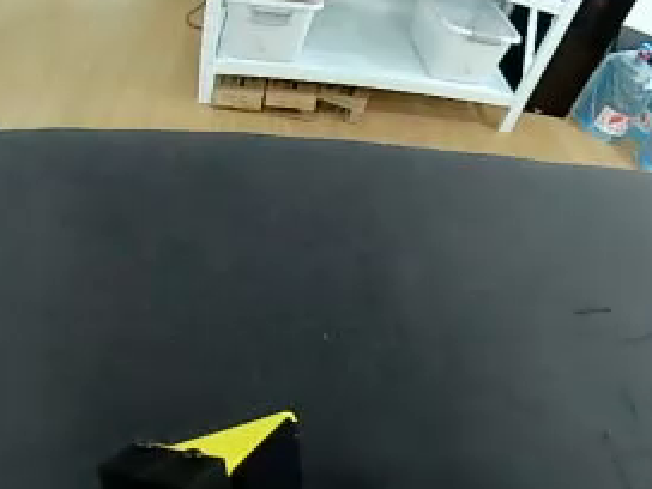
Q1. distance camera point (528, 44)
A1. Looking through the camera, point (528, 44) is about 1.619 meters away.

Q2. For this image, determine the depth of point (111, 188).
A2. Measured from the camera, point (111, 188) is 0.357 meters away.

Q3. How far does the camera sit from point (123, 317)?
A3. The range from the camera to point (123, 317) is 0.298 meters.

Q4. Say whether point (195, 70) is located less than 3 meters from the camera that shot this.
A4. yep

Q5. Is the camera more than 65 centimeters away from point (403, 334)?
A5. nope

